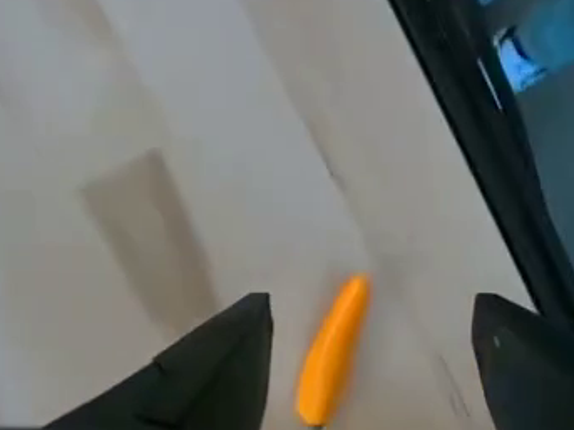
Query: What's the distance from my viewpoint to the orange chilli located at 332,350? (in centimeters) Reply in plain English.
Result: Relative to the camera, the orange chilli located at 332,350 sits at a depth of 20.3 cm.
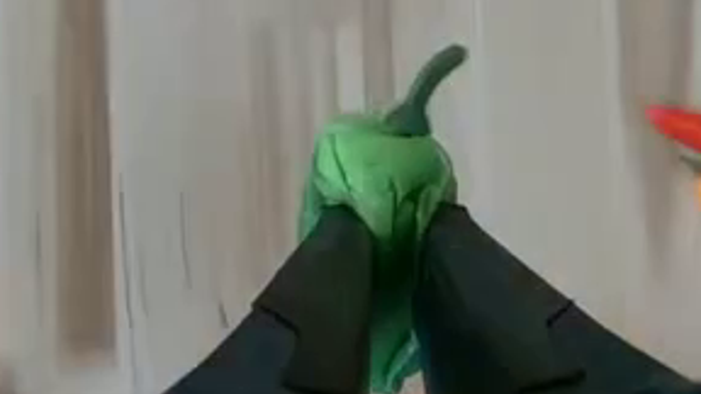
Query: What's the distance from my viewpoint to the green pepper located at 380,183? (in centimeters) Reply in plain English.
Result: Relative to the camera, the green pepper located at 380,183 sits at a depth of 10.3 cm.
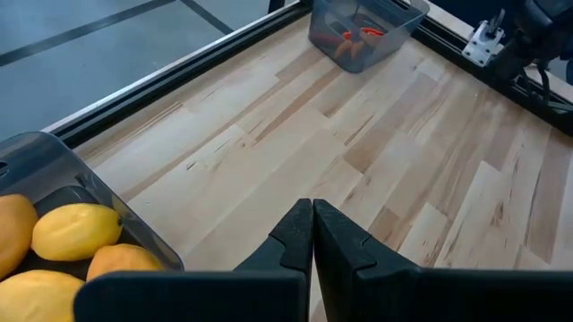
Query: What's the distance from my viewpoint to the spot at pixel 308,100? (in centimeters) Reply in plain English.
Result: Relative to the camera, the spot at pixel 308,100 sits at a depth of 45.0 cm.
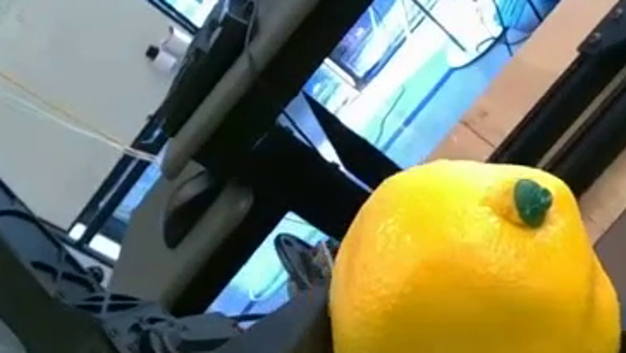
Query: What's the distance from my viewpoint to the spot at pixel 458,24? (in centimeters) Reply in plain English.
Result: Relative to the camera, the spot at pixel 458,24 sits at a depth of 262.4 cm.
